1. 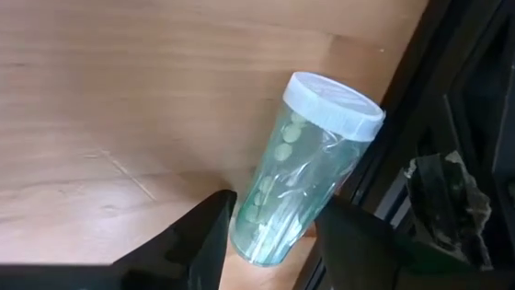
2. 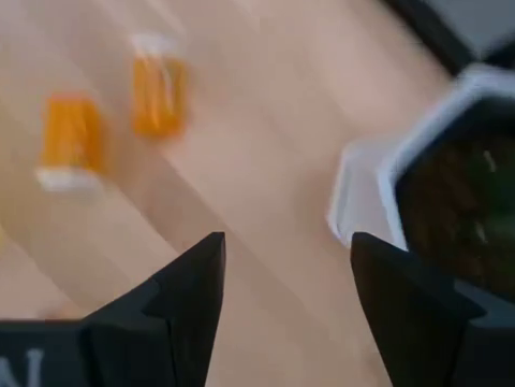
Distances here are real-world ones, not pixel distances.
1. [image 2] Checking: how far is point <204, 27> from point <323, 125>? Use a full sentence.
Point <323, 125> lies at a distance from point <204, 27> of about 0.136 metres.
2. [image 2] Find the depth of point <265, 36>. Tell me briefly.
The camera is separated from point <265, 36> by 0.309 metres.
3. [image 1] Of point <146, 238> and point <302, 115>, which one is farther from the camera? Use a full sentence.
Seen from the camera, of point <302, 115> and point <146, 238> the further one is point <146, 238>.
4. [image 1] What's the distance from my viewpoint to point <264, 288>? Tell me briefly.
Point <264, 288> sits 0.149 metres from the camera.
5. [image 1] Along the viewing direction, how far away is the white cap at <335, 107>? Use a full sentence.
Along the camera's viewing axis, the white cap at <335, 107> is 0.072 metres out.
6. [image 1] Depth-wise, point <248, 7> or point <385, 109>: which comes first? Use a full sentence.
Of point <248, 7> and point <385, 109>, the lower depth value goes to point <248, 7>.
